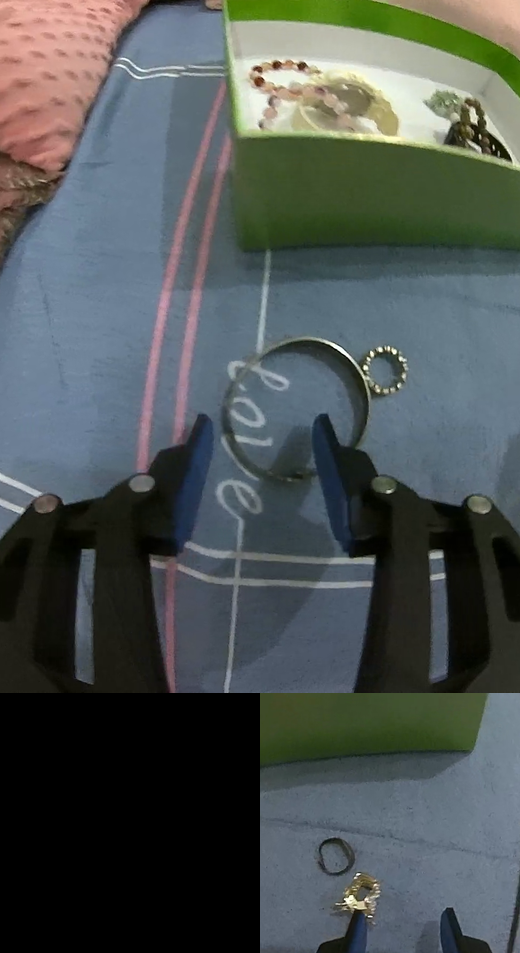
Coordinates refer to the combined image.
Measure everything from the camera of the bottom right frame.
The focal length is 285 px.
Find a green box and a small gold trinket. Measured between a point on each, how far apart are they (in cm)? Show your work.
Green box: at (299, 729), depth ≈ 13.4 cm
Small gold trinket: at (359, 894), depth ≈ 14.7 cm
Gap across the image ≈ 9.2 cm
Depth gap = 14.7 − 13.4 = 1.3 cm
Distance = √(gap across the image² + depth gap²) = √(9.2² + 1.3²) = 9.3 cm
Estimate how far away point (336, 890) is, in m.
0.148
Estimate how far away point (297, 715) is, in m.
0.122
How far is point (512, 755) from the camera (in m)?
0.159
